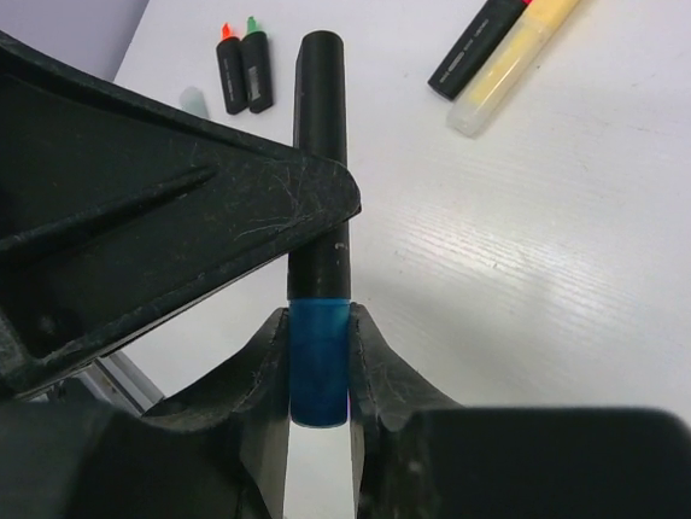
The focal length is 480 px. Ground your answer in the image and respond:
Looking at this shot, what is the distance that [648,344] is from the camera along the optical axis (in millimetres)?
234

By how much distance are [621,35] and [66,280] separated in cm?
30.8

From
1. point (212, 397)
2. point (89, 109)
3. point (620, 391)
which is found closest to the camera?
point (212, 397)

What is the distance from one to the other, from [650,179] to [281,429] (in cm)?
24.1

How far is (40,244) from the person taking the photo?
0.09 meters

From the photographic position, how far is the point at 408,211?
320mm

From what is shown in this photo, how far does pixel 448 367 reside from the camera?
284 millimetres

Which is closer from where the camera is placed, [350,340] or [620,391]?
[350,340]

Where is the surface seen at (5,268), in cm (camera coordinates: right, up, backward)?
(-6.4, -0.2, -8.7)

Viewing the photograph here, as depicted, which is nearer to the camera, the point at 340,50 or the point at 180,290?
the point at 180,290

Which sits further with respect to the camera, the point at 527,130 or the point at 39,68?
the point at 527,130

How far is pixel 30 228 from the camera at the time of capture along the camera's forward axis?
0.09m

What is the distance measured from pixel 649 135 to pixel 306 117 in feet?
0.69

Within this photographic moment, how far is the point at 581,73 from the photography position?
279 mm

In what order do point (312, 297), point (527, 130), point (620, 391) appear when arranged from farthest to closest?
1. point (527, 130)
2. point (620, 391)
3. point (312, 297)

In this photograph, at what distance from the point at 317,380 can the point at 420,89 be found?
0.27m

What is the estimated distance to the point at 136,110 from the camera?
0.10 metres

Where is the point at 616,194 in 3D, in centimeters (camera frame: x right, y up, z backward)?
(14.6, 3.5, -25.6)

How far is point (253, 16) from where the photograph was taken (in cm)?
44.5

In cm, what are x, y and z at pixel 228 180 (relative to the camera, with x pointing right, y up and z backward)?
(-2.7, 1.8, -10.9)

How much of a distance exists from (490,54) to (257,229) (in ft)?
0.85

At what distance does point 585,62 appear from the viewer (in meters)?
0.28

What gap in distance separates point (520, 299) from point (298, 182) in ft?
0.64
